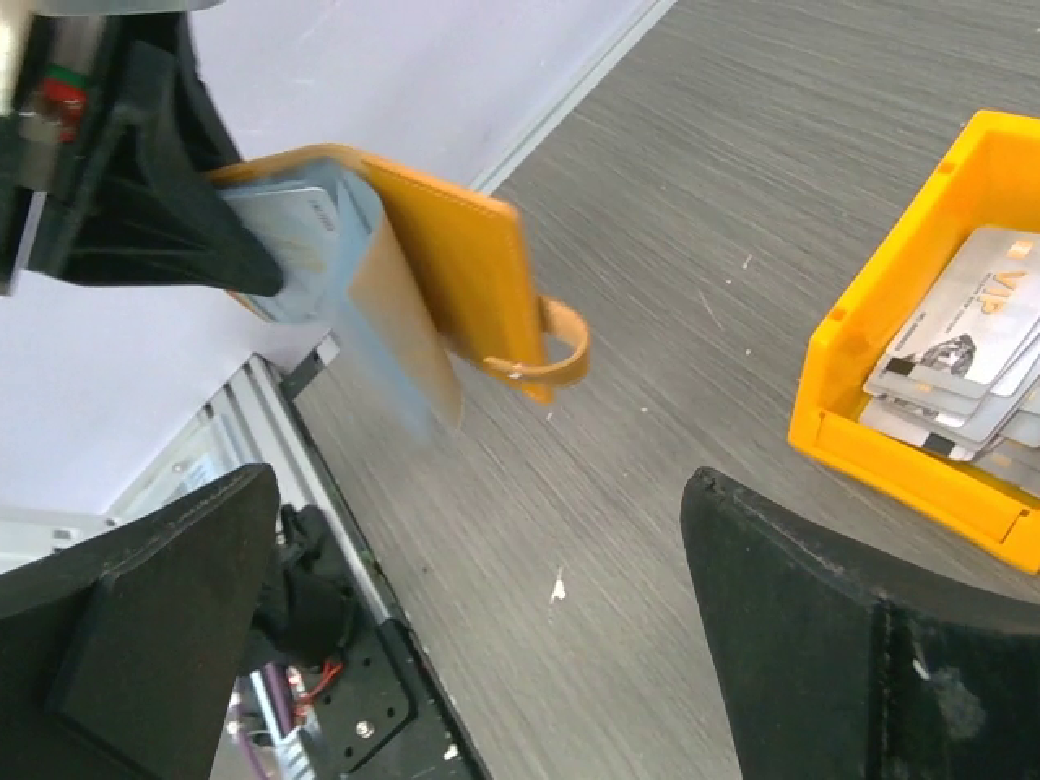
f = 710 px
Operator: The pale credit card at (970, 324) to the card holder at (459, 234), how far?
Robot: 27.9 centimetres.
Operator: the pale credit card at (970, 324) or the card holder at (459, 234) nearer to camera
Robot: The card holder.
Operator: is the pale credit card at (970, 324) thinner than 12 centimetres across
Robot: Yep.
